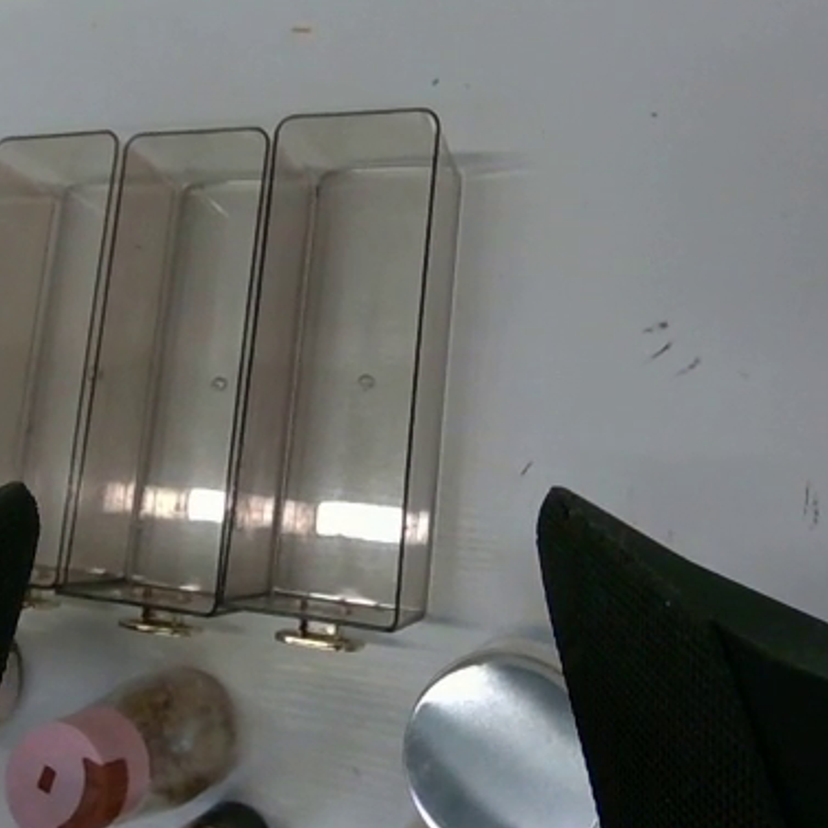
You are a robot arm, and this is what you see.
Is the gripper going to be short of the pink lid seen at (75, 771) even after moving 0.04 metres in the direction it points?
no
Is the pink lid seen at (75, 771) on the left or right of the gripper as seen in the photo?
left
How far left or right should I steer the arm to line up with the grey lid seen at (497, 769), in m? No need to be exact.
right by 0.06 metres
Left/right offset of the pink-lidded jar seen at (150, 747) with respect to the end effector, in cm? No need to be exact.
left by 6 centimetres
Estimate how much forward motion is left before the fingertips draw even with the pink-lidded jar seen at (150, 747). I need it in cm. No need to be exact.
4 centimetres
